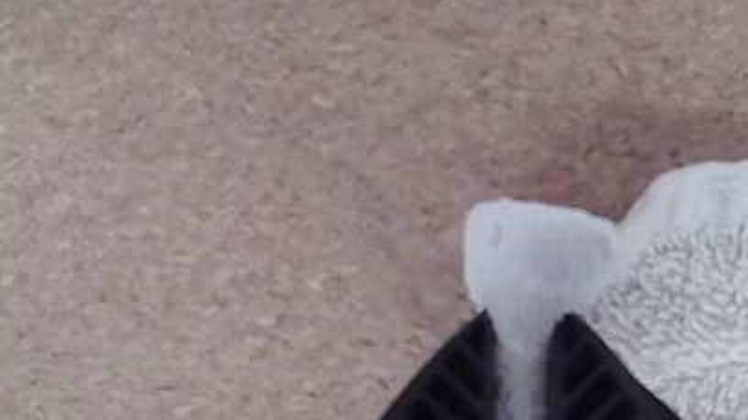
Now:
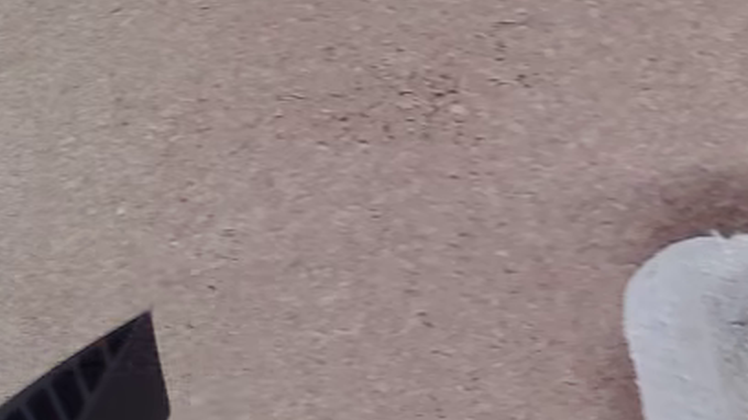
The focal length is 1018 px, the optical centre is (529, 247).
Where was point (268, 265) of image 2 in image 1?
out of view
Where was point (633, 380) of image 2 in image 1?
out of view
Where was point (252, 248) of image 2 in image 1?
out of view
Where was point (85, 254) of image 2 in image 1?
out of view
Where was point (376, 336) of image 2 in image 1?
out of view
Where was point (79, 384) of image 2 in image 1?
on the gripper
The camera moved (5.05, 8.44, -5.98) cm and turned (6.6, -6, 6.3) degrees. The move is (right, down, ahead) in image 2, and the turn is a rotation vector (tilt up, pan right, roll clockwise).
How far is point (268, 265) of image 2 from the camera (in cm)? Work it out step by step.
Same point in image 1: out of view, so can't triangulate
Estimated depth ≈ 18.3 cm
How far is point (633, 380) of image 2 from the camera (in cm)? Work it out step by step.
Same point in image 1: out of view, so can't triangulate
Estimated depth ≈ 18.1 cm
